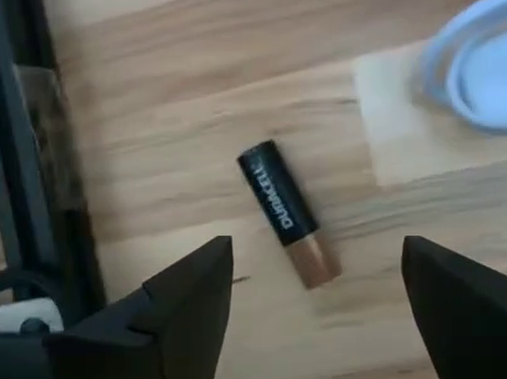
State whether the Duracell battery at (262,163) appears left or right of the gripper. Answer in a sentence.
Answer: To bring the tool in line with the Duracell battery at (262,163), nudge it left.
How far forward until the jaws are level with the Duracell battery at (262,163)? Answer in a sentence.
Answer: In the gripper's forward direction, the gap from the tips to the Duracell battery at (262,163) measures 31 mm.
